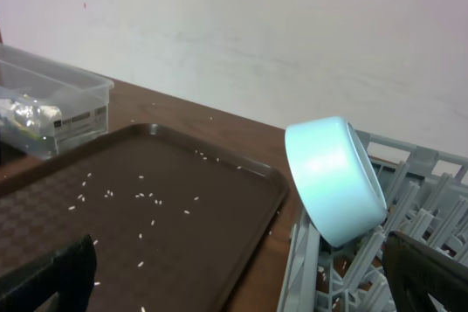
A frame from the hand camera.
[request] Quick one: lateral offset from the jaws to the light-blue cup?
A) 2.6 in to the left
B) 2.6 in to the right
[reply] B) 2.6 in to the right
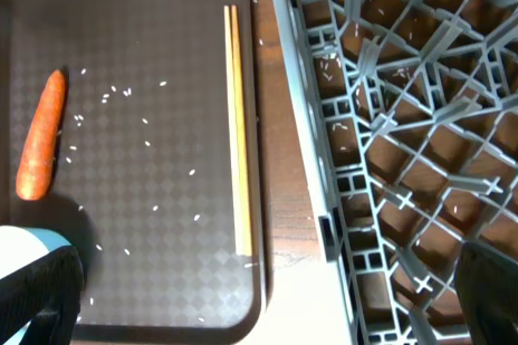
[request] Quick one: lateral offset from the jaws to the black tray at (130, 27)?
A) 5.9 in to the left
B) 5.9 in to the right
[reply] A) 5.9 in to the left
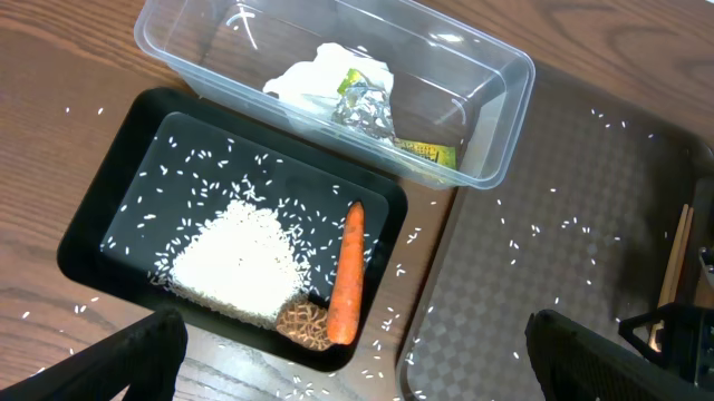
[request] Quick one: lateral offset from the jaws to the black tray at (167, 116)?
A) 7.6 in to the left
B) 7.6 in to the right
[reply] A) 7.6 in to the left
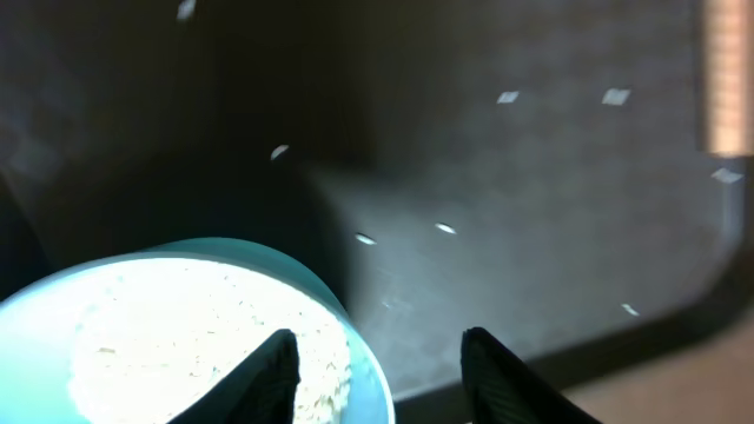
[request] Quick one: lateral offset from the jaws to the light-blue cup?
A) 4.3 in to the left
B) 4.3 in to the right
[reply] A) 4.3 in to the left
